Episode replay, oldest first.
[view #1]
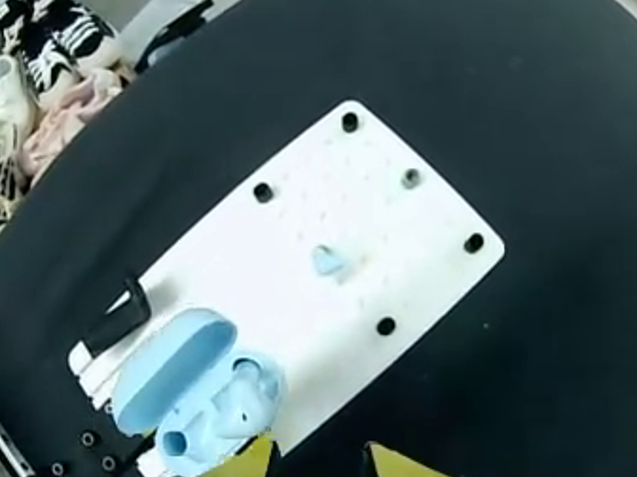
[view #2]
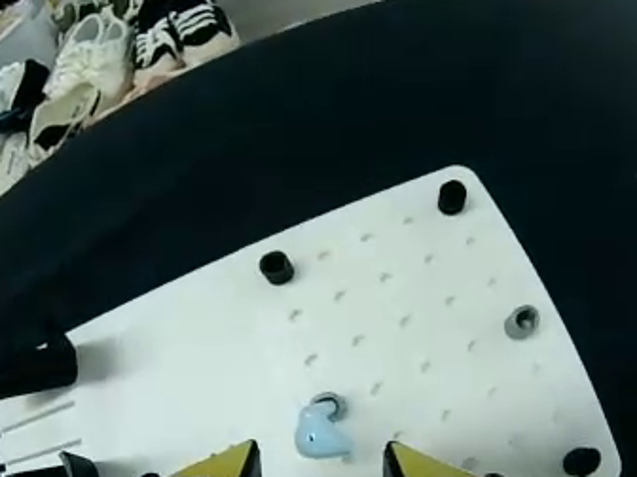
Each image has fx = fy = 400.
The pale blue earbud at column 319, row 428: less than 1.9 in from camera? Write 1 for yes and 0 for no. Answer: 0
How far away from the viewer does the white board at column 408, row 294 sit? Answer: 6.1 in
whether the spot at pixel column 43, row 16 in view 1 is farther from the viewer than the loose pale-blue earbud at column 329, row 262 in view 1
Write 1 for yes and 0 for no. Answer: 1
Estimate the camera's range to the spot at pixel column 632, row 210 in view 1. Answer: 10.2 in
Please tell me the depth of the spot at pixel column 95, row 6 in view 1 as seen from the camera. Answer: 60.6 in
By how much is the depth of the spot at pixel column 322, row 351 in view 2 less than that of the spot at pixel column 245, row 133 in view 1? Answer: 5.9 in
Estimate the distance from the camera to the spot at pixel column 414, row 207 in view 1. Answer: 10.4 in
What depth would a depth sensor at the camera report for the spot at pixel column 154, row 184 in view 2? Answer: 8.7 in
